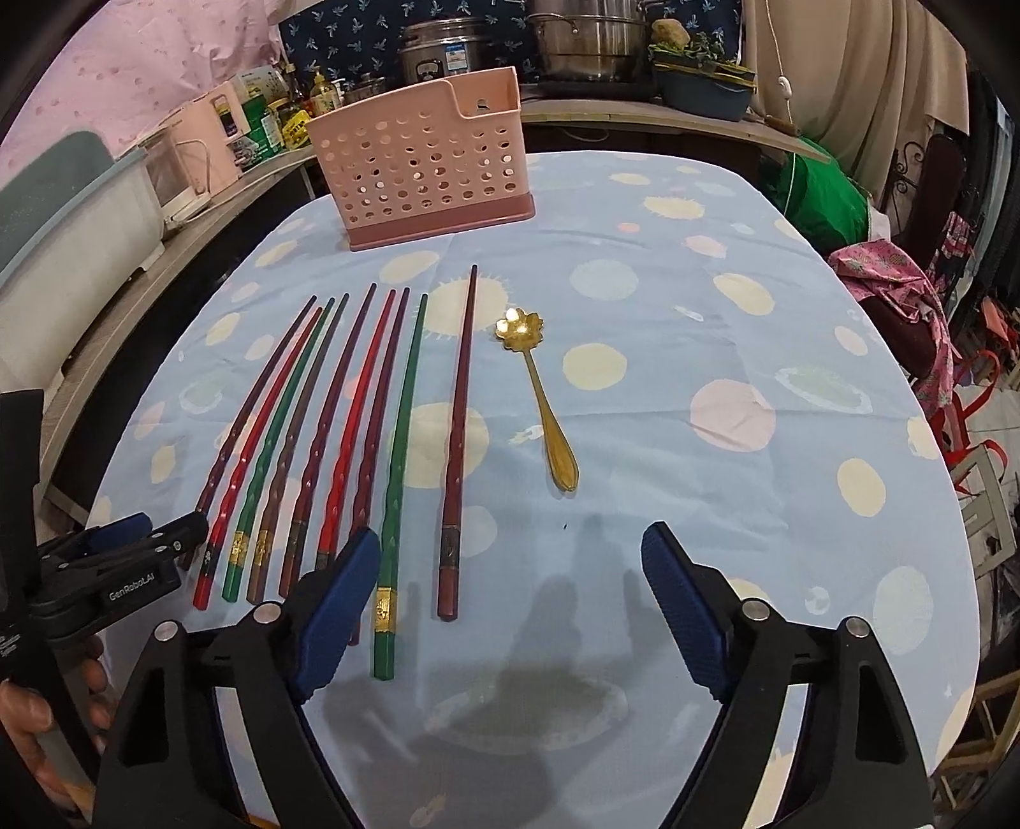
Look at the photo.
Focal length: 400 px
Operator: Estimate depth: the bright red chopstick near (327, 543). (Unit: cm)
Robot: 16.6 cm
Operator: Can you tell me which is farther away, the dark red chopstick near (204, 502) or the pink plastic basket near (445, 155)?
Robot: The pink plastic basket
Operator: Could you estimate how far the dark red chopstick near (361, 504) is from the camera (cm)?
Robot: 17.6 cm
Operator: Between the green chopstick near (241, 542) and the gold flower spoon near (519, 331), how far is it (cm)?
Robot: 20.1 cm
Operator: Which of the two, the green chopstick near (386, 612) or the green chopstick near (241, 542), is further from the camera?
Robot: The green chopstick near (241, 542)
